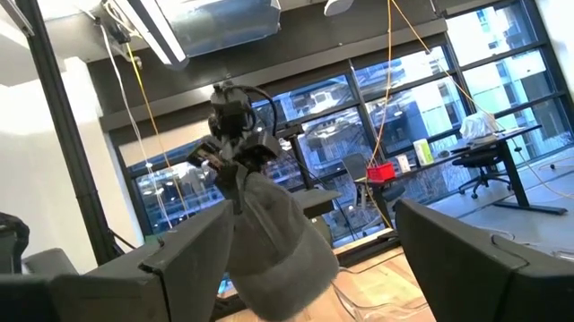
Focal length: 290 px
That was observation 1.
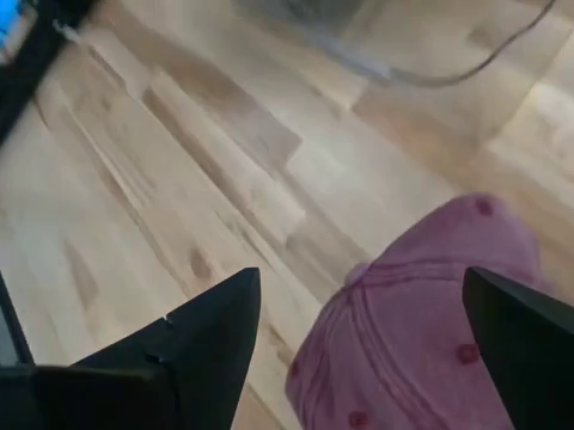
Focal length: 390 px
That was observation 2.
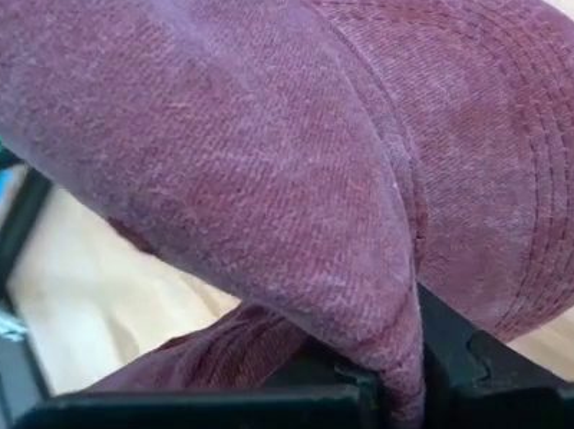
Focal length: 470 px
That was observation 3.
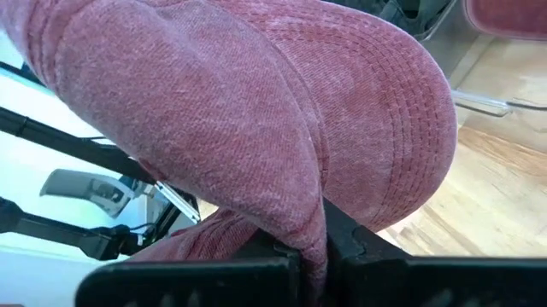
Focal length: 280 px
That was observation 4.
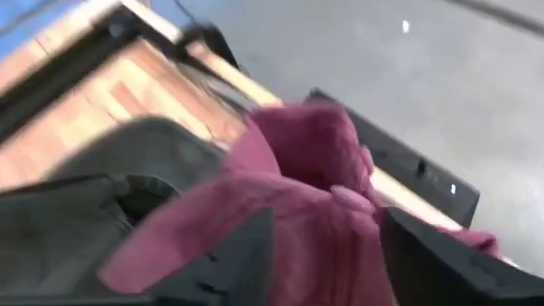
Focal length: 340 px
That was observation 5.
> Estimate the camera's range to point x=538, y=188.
3.5 feet
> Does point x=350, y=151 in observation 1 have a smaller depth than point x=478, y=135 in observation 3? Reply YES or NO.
NO
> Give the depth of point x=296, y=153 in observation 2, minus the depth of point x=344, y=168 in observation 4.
0.8 feet
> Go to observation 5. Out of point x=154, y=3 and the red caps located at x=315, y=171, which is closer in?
The red caps located at x=315, y=171
